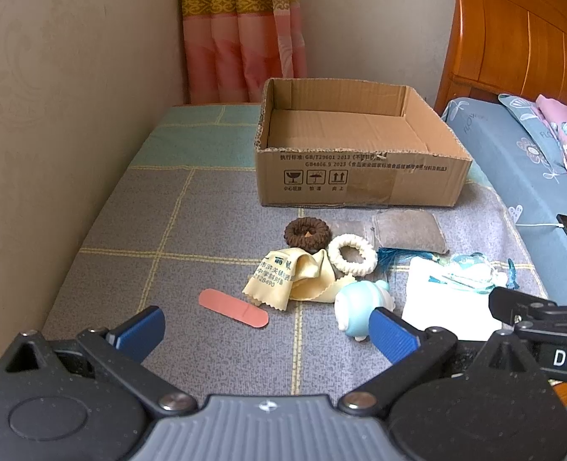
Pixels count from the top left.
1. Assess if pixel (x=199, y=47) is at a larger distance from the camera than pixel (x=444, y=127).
yep
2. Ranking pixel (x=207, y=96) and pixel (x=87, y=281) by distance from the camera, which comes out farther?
pixel (x=207, y=96)
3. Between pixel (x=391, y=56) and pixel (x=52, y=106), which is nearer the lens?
pixel (x=52, y=106)
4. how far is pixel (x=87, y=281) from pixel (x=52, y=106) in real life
approx. 0.200 meters
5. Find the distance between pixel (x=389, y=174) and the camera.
approx. 0.332 meters
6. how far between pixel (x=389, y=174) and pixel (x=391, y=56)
approx. 1.037 meters
